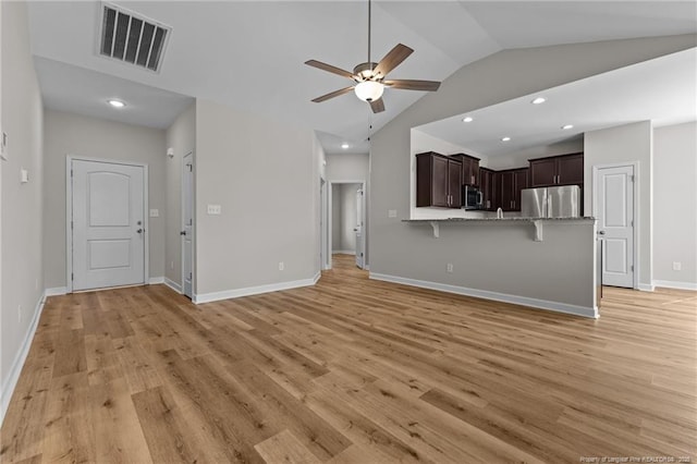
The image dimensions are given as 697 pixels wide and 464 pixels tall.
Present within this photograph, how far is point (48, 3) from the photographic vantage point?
255cm

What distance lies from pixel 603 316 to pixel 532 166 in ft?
12.2

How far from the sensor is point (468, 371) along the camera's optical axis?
6.88 ft

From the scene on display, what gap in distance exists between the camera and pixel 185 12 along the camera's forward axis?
2.83 m

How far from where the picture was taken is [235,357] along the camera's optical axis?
233cm

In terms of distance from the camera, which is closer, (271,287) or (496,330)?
(496,330)

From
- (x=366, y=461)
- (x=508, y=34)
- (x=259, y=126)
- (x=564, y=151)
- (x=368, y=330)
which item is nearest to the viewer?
(x=366, y=461)

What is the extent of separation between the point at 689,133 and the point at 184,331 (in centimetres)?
782

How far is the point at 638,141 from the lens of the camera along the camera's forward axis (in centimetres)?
493

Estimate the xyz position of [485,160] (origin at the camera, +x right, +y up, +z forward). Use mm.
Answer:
(3260, 1702, 7223)

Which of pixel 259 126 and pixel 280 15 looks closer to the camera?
pixel 280 15

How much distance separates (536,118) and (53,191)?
7326mm

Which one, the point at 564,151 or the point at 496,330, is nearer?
the point at 496,330

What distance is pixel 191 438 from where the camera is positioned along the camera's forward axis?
144cm

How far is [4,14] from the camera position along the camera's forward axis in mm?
1866

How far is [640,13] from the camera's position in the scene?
2.70 metres

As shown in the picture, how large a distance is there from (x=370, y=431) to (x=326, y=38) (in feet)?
12.6

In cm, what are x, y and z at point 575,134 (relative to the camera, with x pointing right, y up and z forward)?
(413, 177, 551)

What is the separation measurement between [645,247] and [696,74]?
2704 millimetres

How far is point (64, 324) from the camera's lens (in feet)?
10.3

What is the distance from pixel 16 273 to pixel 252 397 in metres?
2.01

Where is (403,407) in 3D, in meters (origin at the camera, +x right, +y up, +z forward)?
(0.30, -0.98, 1.68)

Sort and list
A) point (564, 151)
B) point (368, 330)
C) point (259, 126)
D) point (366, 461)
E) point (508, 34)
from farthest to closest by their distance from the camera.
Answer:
point (564, 151) > point (259, 126) > point (508, 34) > point (368, 330) > point (366, 461)
